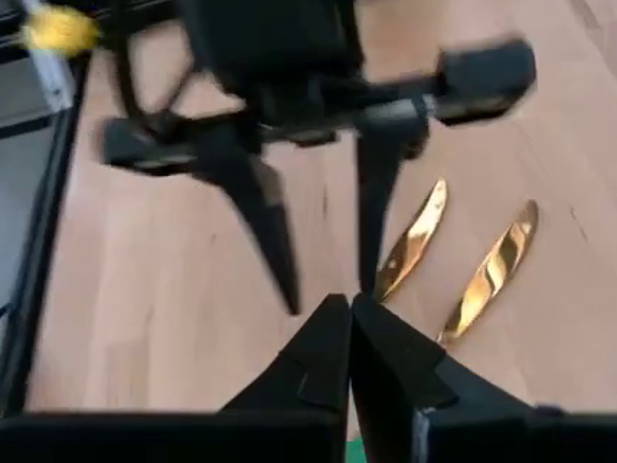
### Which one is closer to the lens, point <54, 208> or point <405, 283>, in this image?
point <405, 283>

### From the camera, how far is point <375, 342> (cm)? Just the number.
8.0

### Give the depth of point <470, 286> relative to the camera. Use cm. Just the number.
30.2

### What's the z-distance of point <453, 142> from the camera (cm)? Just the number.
36.3

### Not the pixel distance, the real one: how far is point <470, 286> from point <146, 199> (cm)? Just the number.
26.7

